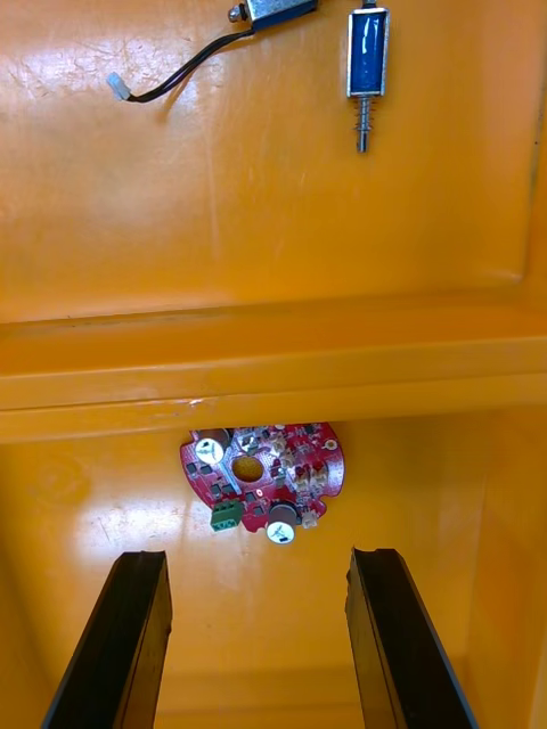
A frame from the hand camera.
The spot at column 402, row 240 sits 0.219 m from the camera.
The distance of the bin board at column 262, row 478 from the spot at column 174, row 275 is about 0.123 m.
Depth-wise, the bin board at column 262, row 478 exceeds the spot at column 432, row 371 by 0.082 m.
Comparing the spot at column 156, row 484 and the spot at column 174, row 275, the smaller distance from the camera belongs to the spot at column 174, row 275.
